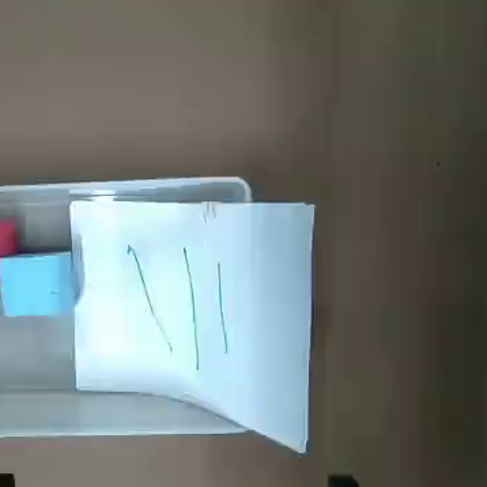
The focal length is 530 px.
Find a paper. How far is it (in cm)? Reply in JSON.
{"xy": [195, 305], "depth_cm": 58.0}
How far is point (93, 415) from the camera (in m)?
0.551
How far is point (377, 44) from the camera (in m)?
0.534
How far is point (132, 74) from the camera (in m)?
0.544
